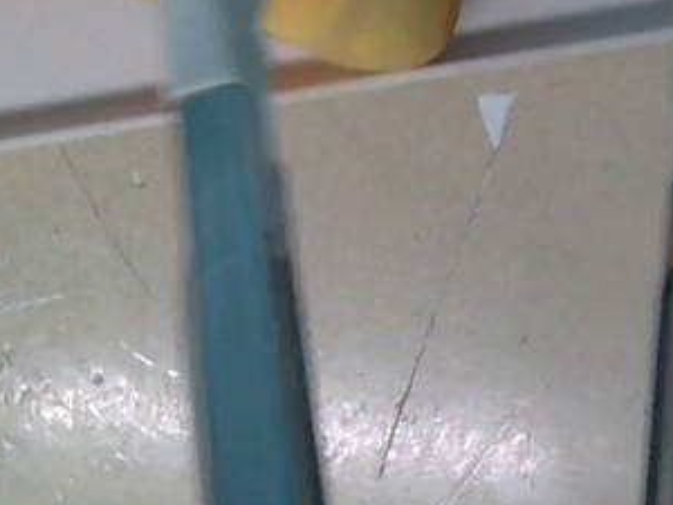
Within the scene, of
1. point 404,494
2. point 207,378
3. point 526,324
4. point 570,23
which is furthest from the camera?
point 404,494

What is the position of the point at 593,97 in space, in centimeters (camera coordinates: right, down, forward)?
(6.5, -3.9, 21.8)

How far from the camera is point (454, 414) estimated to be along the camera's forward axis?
9.71 inches

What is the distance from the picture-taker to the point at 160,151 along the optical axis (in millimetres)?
248

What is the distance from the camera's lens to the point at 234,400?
0.076m

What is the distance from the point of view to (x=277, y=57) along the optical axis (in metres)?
0.231

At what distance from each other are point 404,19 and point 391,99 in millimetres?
46

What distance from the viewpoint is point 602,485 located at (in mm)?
242

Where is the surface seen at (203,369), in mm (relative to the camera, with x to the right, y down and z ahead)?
(-11, 10, 77)

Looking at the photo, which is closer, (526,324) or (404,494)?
(526,324)

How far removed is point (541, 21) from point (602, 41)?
0.019m

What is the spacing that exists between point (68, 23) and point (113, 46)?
0.041ft

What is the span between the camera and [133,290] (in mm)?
259

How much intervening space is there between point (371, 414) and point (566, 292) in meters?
0.066

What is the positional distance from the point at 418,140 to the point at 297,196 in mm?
36

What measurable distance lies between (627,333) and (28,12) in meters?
0.176

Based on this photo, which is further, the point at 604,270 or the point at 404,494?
the point at 404,494

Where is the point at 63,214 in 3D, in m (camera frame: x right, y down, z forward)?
(-0.074, -0.010, 0.258)

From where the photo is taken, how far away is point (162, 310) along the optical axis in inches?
10.18

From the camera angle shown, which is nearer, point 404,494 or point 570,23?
point 570,23

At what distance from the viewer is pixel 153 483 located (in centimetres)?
27.3

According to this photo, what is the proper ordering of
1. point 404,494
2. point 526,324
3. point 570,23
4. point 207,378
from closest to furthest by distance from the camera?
point 207,378, point 570,23, point 526,324, point 404,494

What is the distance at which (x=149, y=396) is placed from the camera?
266mm
